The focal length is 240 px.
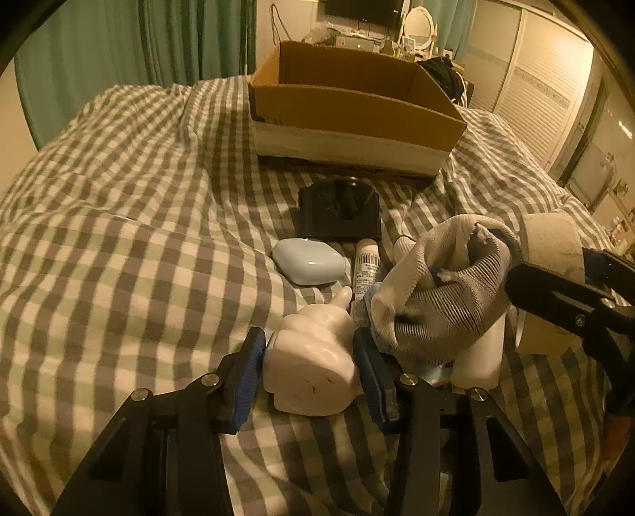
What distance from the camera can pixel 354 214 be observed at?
0.203m

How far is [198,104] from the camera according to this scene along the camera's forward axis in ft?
0.953

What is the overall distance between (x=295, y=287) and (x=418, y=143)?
0.194 metres

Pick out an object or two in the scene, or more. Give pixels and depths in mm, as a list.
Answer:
- white hand-shaped figurine (313, 365): 92 mm
- checked duvet (119, 246): 98 mm
- open cardboard box (356, 114): 187 mm
- knit glove (443, 293): 86 mm

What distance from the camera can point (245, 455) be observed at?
0.088 m

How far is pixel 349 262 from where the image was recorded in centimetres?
20.4

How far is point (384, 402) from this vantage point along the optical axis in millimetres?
69

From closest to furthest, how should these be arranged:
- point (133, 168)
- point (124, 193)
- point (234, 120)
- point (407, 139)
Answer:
point (124, 193) → point (133, 168) → point (407, 139) → point (234, 120)

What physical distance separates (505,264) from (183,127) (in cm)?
34.7

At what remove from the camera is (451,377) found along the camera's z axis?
0.123 metres

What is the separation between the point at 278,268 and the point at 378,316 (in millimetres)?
96

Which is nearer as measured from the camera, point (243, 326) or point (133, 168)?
point (243, 326)

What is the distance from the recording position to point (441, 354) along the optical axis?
0.091 meters

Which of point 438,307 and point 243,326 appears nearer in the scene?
point 438,307

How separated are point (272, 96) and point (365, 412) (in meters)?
0.244

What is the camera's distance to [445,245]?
0.289 feet

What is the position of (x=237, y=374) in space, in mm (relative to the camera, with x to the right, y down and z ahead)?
(-25, 37, 80)

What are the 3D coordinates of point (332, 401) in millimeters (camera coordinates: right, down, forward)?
(11, 59, 99)
